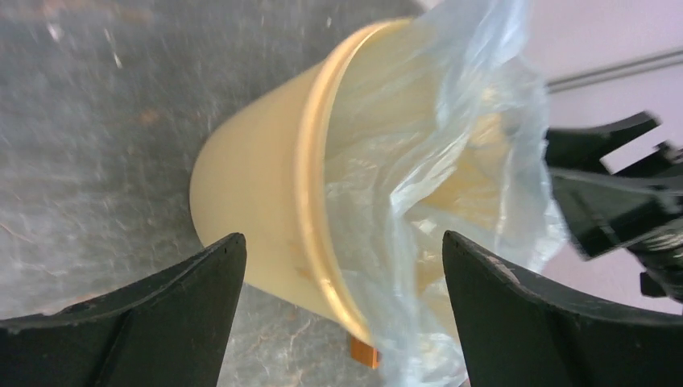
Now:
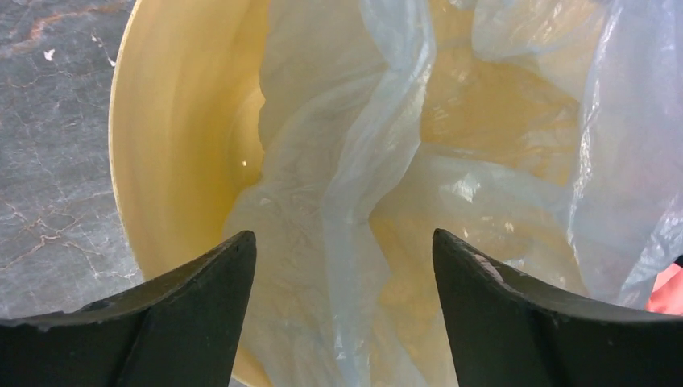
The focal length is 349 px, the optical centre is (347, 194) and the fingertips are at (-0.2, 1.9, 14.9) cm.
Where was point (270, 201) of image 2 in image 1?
[338, 194]
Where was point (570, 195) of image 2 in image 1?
[494, 234]
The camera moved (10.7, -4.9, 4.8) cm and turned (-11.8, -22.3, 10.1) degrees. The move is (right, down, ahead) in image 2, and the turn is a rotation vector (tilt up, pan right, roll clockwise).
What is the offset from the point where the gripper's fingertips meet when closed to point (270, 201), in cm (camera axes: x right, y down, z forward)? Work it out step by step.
In image 1: (338, 194)
Lens distortion: small
Without the rotation = (338, 194) rotated by (11.8, 22.3, -10.1) degrees = (474, 107)
Shift in x = 474 - 270 = 204 px
Pixels from centre = 474 - 347 = 127 px
Depth = (focal length * move right - pixels from centre * move ahead) / shift = (349 * 10.7 - 127 * 4.8) / 204 = (3734.3 - 609.6) / 204 = 3124.7 / 204 = 15.3 cm
Right of the camera = (x - centre x) * depth / focal length = (270 - 347) * 15.3 / 349 = -3.4 cm
Down from the camera = (y - centre y) * depth / focal length = (201 - 194) * 15.3 / 349 = 0.3 cm
From the fingertips = (right, down, depth) - fingertips = (-3.4, 0.3, 15.3) - (-0.2, 1.9, 14.9) = (-3.2, -1.6, 0.4) cm
Between the fingers? maybe
